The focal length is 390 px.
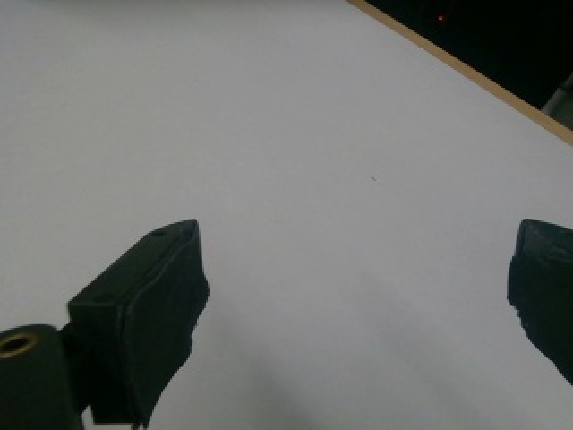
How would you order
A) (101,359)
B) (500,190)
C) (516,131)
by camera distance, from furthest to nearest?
(516,131) → (500,190) → (101,359)

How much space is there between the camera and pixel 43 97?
0.215 meters

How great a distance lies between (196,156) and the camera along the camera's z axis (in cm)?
21.1

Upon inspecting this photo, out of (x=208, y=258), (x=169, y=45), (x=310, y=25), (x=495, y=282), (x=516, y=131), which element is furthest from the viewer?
(x=310, y=25)

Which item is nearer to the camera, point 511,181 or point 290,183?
point 290,183

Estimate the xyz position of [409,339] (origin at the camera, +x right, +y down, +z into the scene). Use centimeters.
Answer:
(5.3, 5.4, 16.4)

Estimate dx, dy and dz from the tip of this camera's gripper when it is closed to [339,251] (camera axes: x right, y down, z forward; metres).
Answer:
(0.007, 0.011, 0.077)

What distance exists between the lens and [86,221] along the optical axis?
0.553ft

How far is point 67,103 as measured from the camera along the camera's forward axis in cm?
21.6

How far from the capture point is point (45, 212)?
0.167 m

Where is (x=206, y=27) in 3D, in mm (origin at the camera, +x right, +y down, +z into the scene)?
(-63, -150, 318)

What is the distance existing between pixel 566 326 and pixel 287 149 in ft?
0.593

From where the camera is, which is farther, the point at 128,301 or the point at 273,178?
the point at 273,178

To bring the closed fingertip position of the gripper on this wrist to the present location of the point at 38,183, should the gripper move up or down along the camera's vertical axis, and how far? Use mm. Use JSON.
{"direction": "up", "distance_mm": 20}

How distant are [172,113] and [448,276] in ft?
0.584

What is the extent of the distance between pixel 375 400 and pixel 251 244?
3.26 inches

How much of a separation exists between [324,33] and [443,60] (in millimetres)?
164

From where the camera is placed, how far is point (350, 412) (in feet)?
0.452

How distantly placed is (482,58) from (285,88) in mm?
1633

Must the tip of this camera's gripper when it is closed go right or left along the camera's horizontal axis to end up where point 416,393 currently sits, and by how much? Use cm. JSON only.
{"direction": "right", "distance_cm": 3.2}

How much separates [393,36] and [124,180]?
349 mm

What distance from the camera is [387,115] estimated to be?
29.2 cm

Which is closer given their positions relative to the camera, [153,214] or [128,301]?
[128,301]

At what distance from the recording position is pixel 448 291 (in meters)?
0.187

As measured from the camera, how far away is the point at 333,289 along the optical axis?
173mm

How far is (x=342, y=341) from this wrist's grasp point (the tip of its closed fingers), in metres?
0.064

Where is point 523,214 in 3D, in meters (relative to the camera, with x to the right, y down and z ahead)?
(0.159, -0.001, 0.246)
